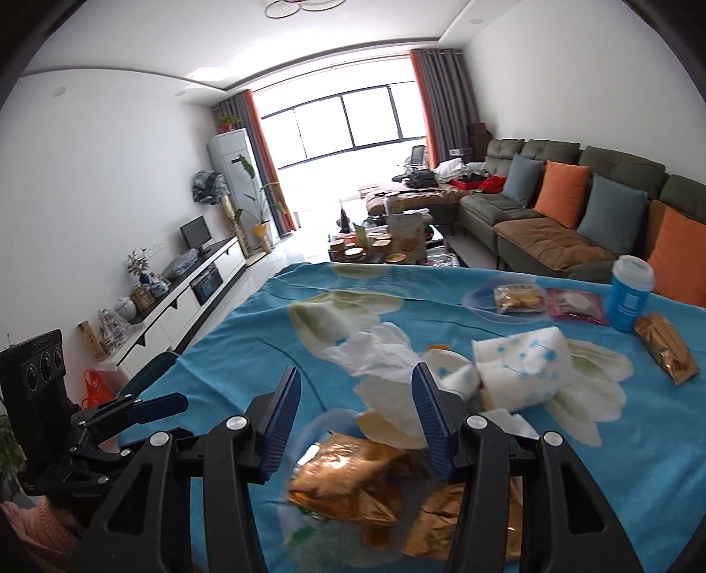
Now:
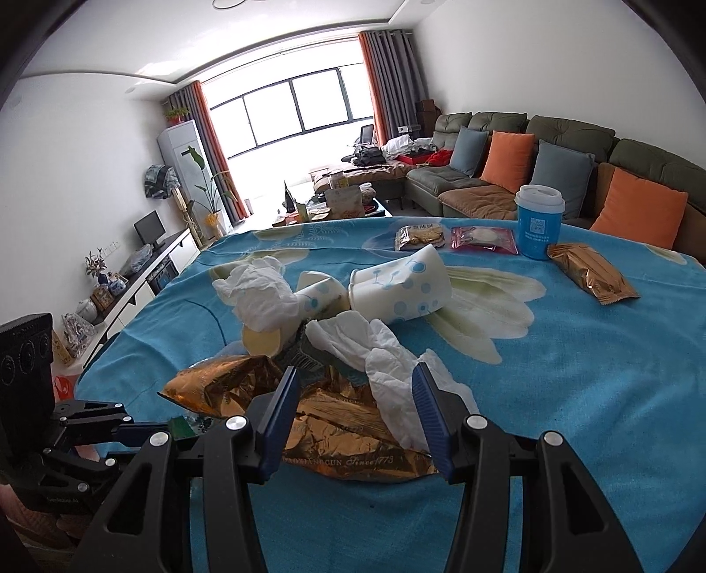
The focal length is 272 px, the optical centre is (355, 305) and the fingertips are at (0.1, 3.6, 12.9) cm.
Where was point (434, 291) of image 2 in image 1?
[559, 378]
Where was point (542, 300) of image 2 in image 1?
[631, 380]
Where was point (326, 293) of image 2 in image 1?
[471, 382]
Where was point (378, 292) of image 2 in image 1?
[514, 381]
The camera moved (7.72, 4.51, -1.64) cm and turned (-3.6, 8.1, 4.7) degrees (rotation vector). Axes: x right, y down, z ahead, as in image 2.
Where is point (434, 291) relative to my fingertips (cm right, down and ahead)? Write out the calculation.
In image 1: (559, 378)
Lens distortion: too large to triangulate
Depth by eye ≈ 20.2 cm
Right of the camera ≈ 6.1 cm
Down from the camera ≈ -1.1 cm
From the fingertips = (right, down, depth) − fingertips = (6.1, -1.1, 20.2) − (0.1, 3.6, 12.9) = (6.0, -4.7, 7.3) cm
Between the fingers? no
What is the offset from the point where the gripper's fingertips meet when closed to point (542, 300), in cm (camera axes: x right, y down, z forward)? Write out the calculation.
In image 1: (631, 380)
Lens distortion: too large to triangulate
Depth by eye ≈ 20.6 cm
Right of the camera ≈ 17.2 cm
Down from the camera ≈ -0.4 cm
From the fingertips = (right, down, depth) − fingertips = (17.2, -0.4, 20.6) − (0.1, 3.6, 12.9) = (17.1, -4.0, 7.7) cm
Between the fingers? no
